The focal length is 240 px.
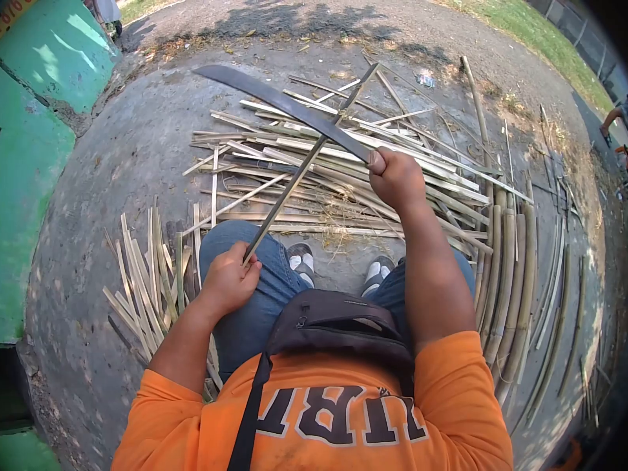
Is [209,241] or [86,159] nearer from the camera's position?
[209,241]

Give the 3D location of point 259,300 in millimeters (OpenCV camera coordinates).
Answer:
(-94, 112, 401)

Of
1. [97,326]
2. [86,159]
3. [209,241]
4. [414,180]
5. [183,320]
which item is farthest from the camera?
[86,159]

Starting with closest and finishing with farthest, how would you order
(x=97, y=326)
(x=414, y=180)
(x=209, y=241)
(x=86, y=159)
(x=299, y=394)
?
(x=299, y=394)
(x=414, y=180)
(x=209, y=241)
(x=97, y=326)
(x=86, y=159)

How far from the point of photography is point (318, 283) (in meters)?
0.783

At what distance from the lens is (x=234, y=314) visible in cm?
39.3

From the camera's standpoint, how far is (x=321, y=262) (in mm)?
796

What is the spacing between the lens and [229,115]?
0.927 metres

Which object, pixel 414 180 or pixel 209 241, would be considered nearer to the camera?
pixel 414 180

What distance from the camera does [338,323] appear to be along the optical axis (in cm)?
33.5

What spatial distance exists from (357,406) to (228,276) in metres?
0.257

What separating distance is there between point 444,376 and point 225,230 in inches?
16.67

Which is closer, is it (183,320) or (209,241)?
(183,320)

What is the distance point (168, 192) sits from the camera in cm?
82.6

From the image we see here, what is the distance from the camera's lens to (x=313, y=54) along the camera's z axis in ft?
3.485

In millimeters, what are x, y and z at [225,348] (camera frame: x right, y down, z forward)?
(-161, 211, 390)

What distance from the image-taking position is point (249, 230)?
1.406ft

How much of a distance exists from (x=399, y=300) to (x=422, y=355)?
0.137 metres

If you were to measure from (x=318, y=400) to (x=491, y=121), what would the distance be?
1.495 meters

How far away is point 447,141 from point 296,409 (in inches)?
44.15

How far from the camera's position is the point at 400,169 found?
0.356 m

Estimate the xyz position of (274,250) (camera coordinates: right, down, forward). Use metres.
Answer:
(-0.074, 0.027, 0.448)

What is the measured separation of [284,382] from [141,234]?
0.835 meters
